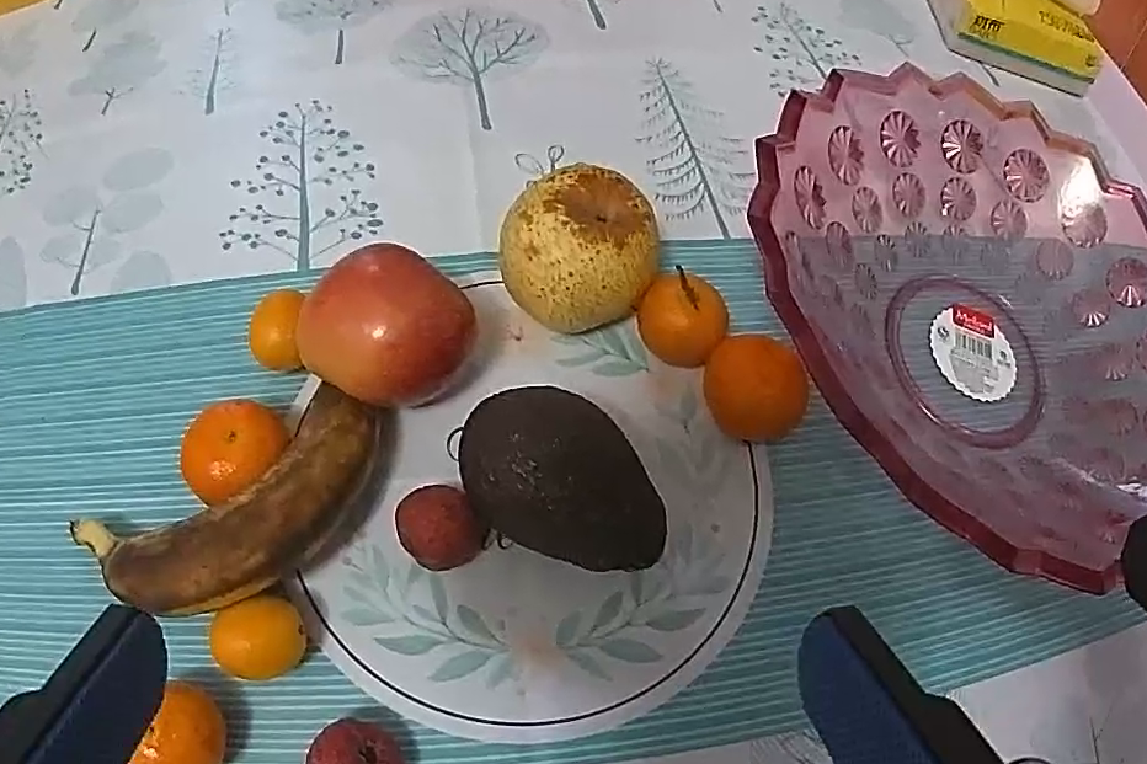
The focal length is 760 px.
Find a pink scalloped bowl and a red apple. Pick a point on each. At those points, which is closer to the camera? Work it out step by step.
Pink scalloped bowl: pixel (986, 306), depth: about 33.1 cm
Red apple: pixel (385, 329), depth: about 27.7 cm
Compare the depths: 27.7 < 33.1
Closer: red apple
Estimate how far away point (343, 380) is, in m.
0.283
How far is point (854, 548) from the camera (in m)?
0.283
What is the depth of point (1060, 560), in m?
0.206
